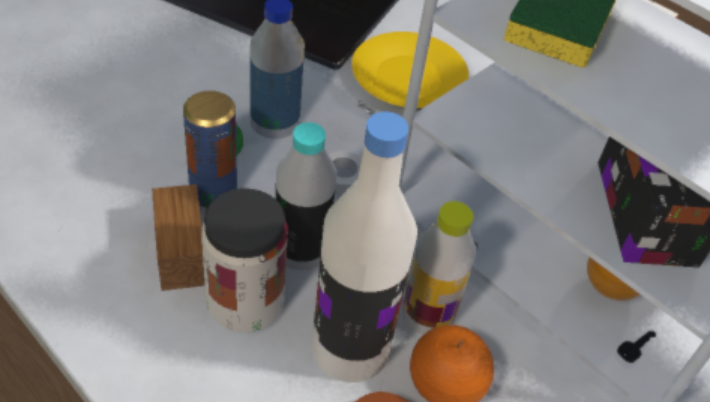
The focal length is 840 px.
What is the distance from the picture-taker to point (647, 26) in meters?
0.760

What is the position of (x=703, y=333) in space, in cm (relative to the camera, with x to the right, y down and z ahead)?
(28.4, 10.8, 70.6)

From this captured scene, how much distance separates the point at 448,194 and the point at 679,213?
30.6 centimetres

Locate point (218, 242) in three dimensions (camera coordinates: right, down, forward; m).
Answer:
(-0.119, 0.036, 0.724)

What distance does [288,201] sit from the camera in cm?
80.0

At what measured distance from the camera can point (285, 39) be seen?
0.901 m

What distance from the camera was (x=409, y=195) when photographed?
950mm

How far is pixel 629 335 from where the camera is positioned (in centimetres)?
85.6

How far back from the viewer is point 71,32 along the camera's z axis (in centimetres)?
109.4

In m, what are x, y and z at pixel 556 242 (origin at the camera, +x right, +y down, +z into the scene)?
(0.218, 0.044, 0.925)

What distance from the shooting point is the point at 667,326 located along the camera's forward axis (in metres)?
0.867

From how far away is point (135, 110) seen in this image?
1008mm

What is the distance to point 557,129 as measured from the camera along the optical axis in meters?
0.851

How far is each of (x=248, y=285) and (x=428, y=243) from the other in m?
0.167
